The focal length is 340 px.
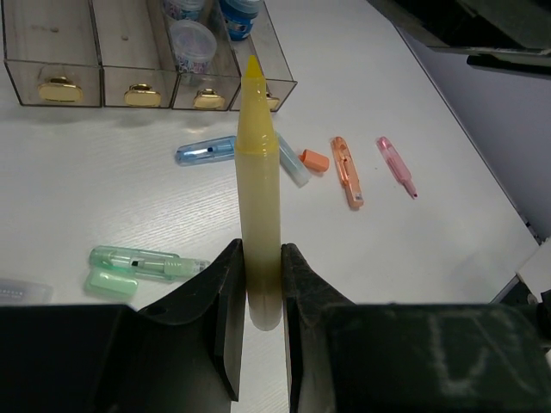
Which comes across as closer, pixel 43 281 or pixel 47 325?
pixel 47 325

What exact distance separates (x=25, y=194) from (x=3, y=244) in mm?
52

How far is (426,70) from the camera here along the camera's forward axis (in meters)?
0.743

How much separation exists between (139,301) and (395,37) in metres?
0.743

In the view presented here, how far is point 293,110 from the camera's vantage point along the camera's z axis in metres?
0.520

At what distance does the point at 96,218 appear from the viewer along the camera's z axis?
1.128 ft

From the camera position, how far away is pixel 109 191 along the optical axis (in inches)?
14.14

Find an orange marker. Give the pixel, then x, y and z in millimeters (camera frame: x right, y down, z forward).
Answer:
[347,170], at (104, -61, 505)

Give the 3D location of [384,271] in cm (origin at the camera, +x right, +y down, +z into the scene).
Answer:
(15.1, 8.5, 47.7)

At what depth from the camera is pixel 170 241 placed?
0.367 metres

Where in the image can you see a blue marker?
[205,152]

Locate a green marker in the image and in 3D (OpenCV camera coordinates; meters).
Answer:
(138, 261), at (-0.141, 0.050, 0.340)

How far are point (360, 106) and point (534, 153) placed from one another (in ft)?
1.282

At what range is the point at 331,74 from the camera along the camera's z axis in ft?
1.953

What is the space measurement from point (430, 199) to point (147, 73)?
47.9cm

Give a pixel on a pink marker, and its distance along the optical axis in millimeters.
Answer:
[396,165], 560 millimeters

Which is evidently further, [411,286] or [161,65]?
[411,286]

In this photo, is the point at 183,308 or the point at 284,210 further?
the point at 284,210

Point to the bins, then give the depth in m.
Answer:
[47,43], 0.390 m

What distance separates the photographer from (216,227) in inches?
15.55

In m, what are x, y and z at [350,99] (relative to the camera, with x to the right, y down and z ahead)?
(0.128, -0.197, 0.591)

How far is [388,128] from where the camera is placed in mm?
604
